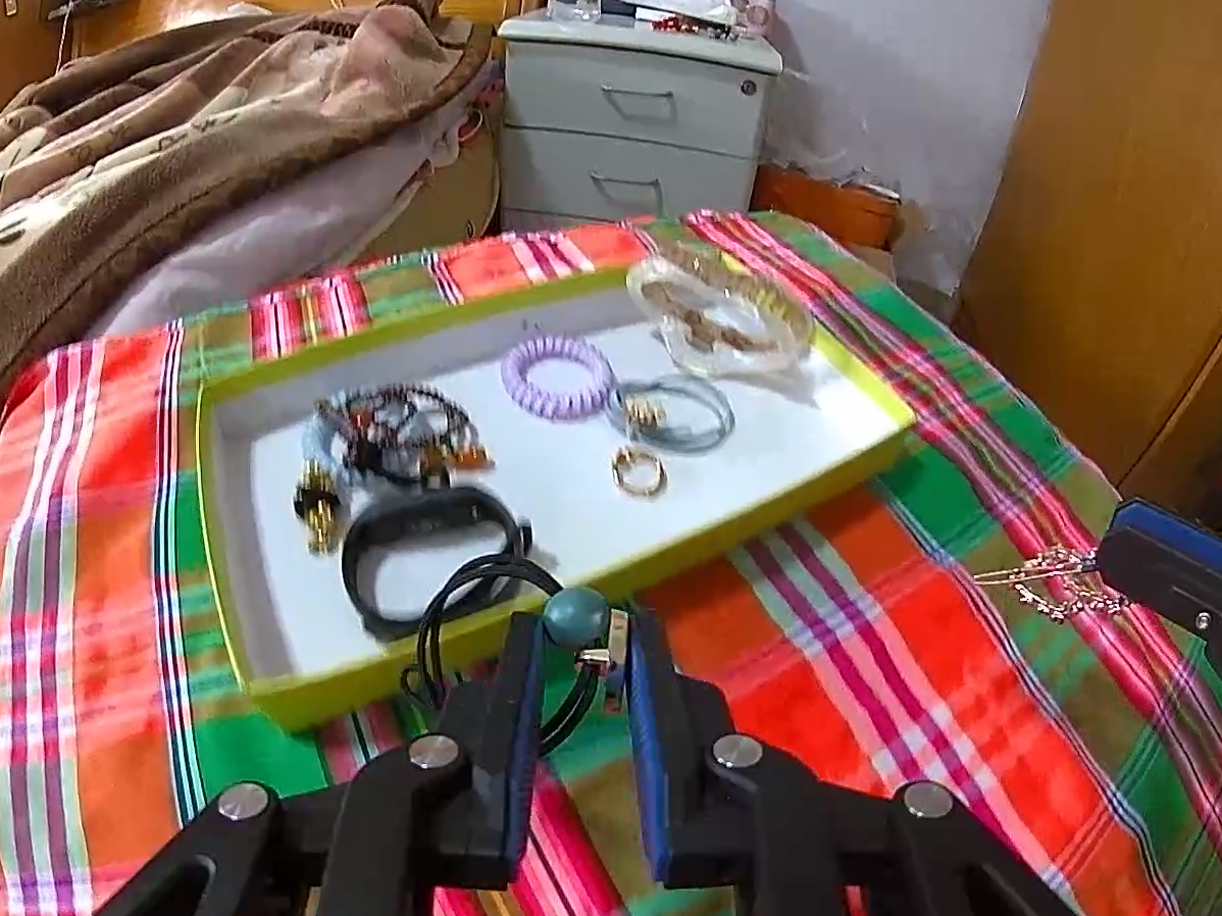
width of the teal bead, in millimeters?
~13 millimeters
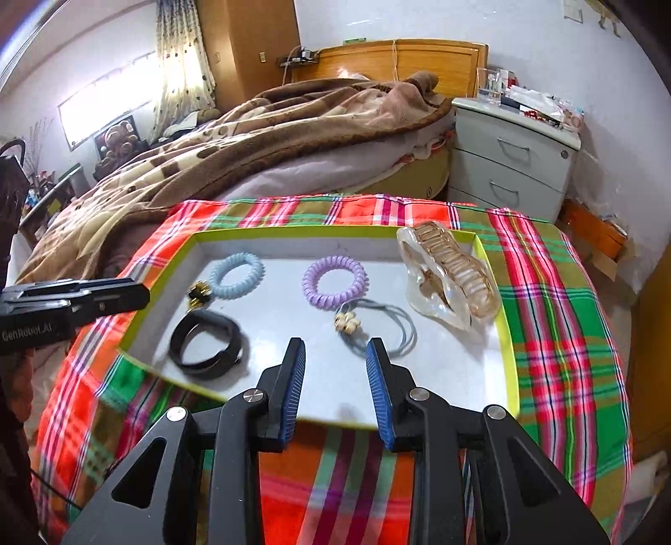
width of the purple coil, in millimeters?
~51 millimeters
